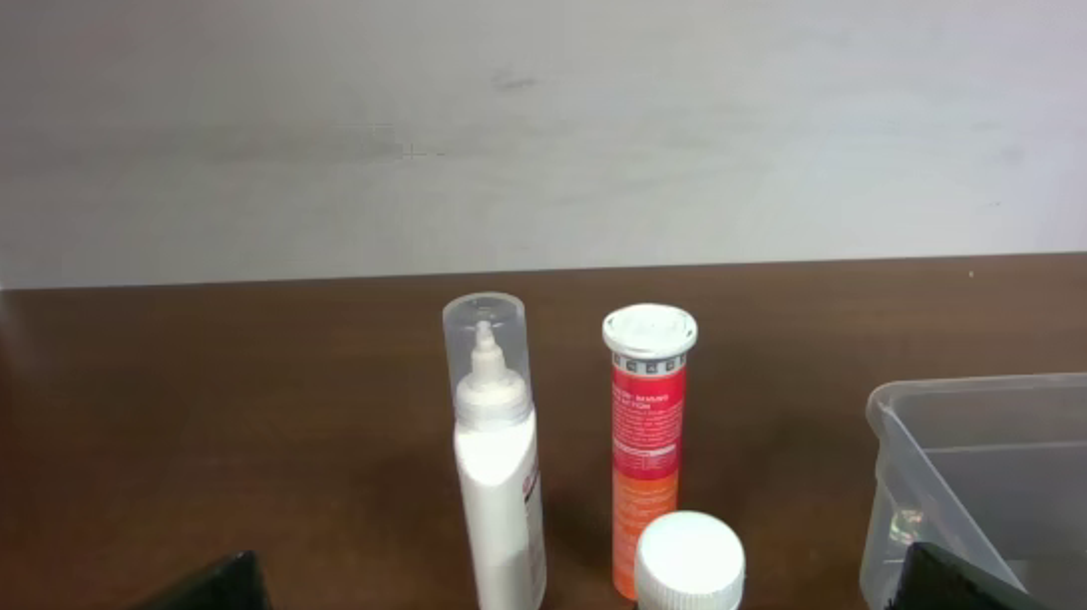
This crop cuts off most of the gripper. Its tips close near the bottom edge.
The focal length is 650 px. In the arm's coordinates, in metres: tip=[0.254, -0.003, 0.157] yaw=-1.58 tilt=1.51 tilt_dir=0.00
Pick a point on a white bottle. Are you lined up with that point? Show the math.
White bottle: pixel (495, 431)
Spot straight below the gripper: below the image
Gap right in the image ≈ -0.036 m
Gap up in the image ≈ 0.130 m
Image right, in the arm's axes = (cos(yaw), sin(yaw)) = (cos(-1.58), sin(-1.58)) = (-0.009, -1.000)
Image up, in the arm's axes = (-sin(yaw), cos(yaw)) = (1.000, -0.009)
Move = gap right × image right + gap up × image up = -0.036 × (-0.009, -1.000) + 0.130 × (1.000, -0.009) = (0.130, 0.035) m
Target = tip + move = (0.254, -0.003) + (0.130, 0.035) = (0.384, 0.032) m
Distance to move = √(0.130² + 0.035²) = 0.135 m
Lined up (within 0.02 m)? 0.135 ≥ 0.02, so no
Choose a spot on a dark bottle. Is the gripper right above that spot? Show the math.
Dark bottle: pixel (691, 559)
Spot straight below the gripper: below the image
Gap right in the image ≈ 0.027 m
Gap up in the image ≈ 0.058 m
Image right, in the arm's axes = (cos(yaw), sin(yaw)) = (cos(-1.58), sin(-1.58)) = (-0.009, -1.000)
Image up, in the arm's axes = (-sin(yaw), cos(yaw)) = (1.000, -0.009)
Move = gap right × image right + gap up × image up = 0.027 × (-0.009, -1.000) + 0.058 × (1.000, -0.009) = (0.058, -0.028) m
Target = tip + move = (0.254, -0.003) + (0.058, -0.028) = (0.312, -0.031) m
Distance to move = √(0.058² + (-0.028)²) = 0.064 m
Lined up (within 0.02 m)? 0.064 ≥ 0.02, so no
